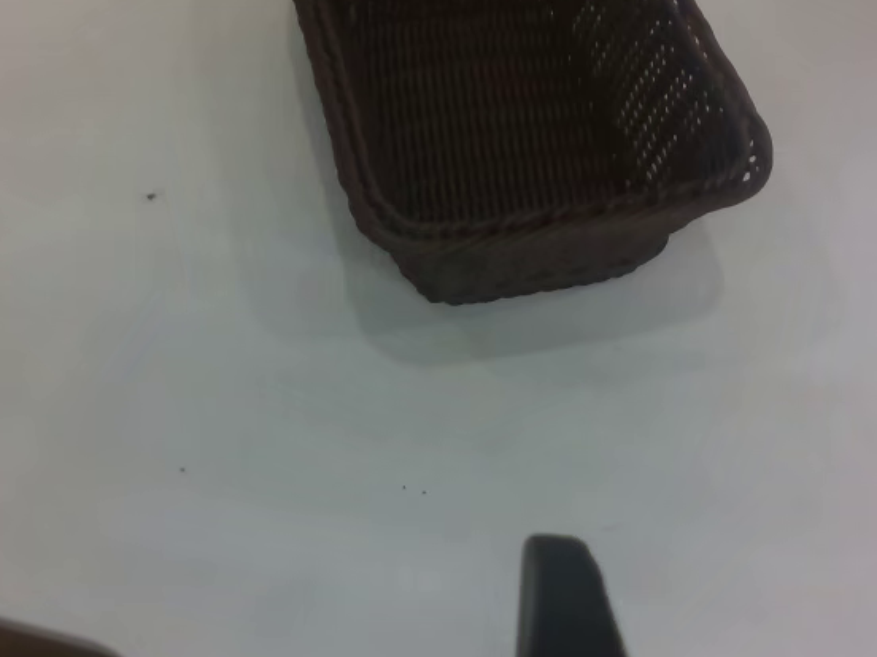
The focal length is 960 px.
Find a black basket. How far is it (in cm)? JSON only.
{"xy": [529, 134], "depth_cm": 56.7}
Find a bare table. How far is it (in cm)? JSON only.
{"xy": [97, 373], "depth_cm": 50.8}
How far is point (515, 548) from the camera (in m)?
0.460
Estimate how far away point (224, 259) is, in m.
0.547
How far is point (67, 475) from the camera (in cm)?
47.7
